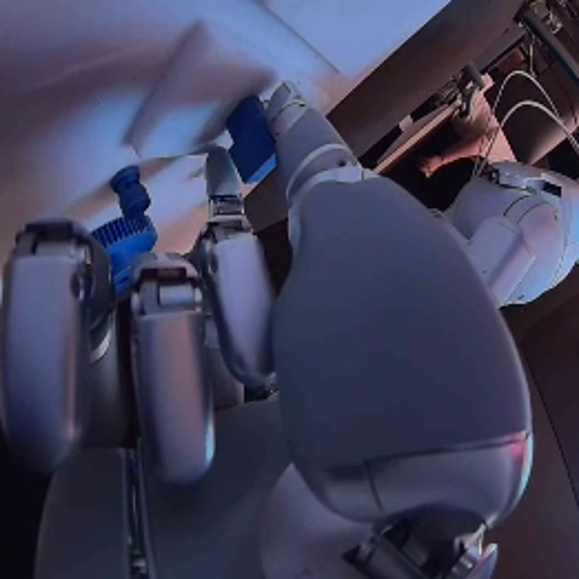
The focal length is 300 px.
Q: Where along the depth axis is pixel (178, 160), counting from the camera? In inches, please. Just the number.
A: 5.6
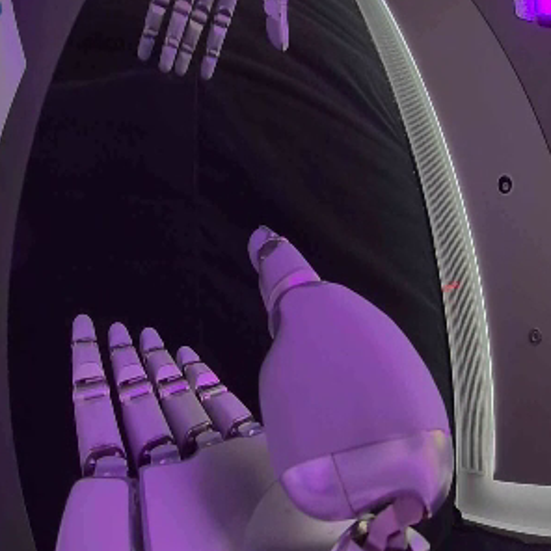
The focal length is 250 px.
Q: Where along the depth axis is pixel (447, 233), counting from the camera? In inches, please. Just the number.
A: 43.5
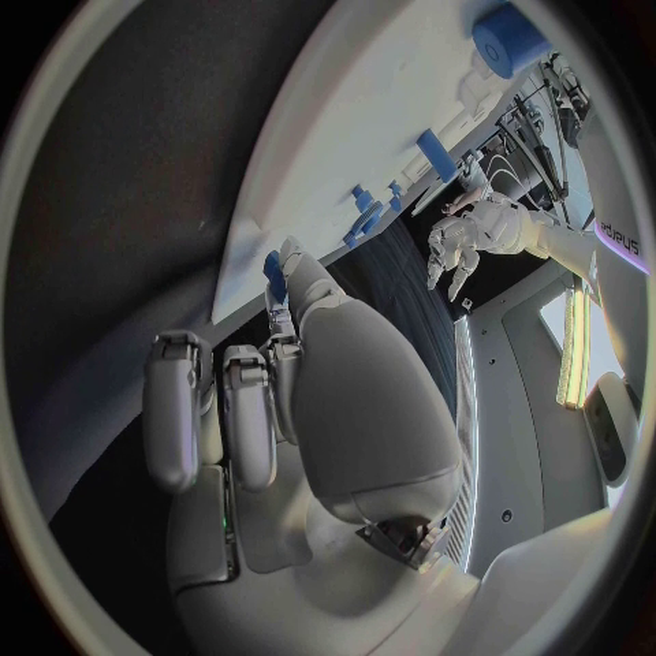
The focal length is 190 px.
Q: Where along the depth axis is pixel (453, 369), counting from the camera? In inches, please. Just the number.
A: 73.4
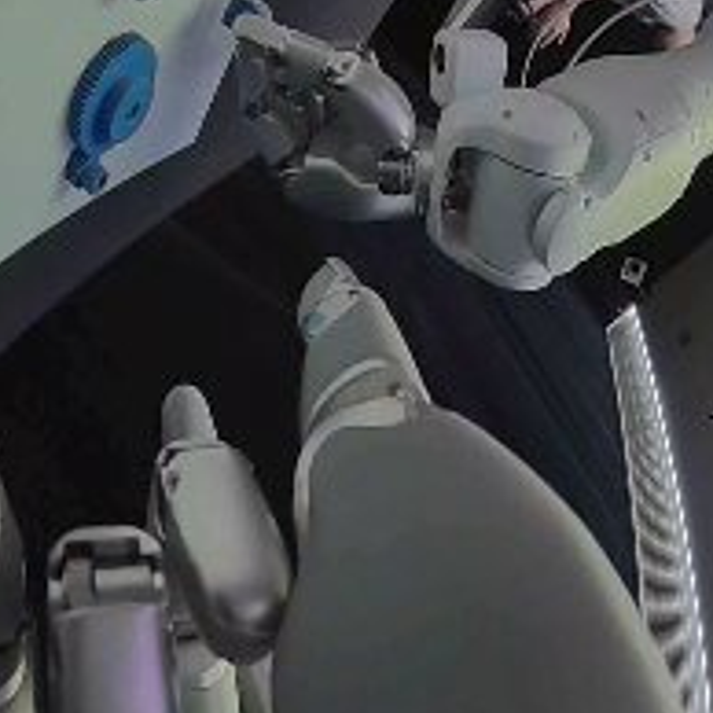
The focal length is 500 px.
Q: Where along the depth axis is pixel (681, 266), counting from the camera? In inches, please. Just the number.
A: 107.3
